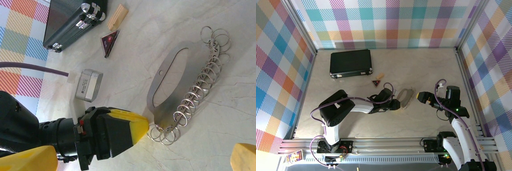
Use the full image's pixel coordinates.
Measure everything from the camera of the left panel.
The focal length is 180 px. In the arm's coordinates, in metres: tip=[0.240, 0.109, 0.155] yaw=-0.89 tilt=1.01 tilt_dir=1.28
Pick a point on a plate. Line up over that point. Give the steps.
Plate: pixel (166, 113)
Spot straight below the gripper: (231, 149)
Offset right in the picture ≈ -0.086 m
Offset up in the picture ≈ 0.051 m
Picture right, in the arm's axes = (cos(yaw), sin(yaw)) = (cos(-0.89), sin(-0.89)) = (0.629, -0.777)
Picture up, in the arm's axes = (-sin(yaw), cos(yaw)) = (0.777, 0.629)
Move = offset right × picture right + offset up × picture up = -0.086 × (0.629, -0.777) + 0.051 × (0.777, 0.629) = (-0.014, 0.099) m
Goal = tip + move = (0.240, 0.109) + (-0.014, 0.099) = (0.226, 0.208) m
Length of the move = √((-0.014)² + 0.099²) = 0.100 m
Lined up before moving (within 0.02 m)? 0.100 ≥ 0.02, so no
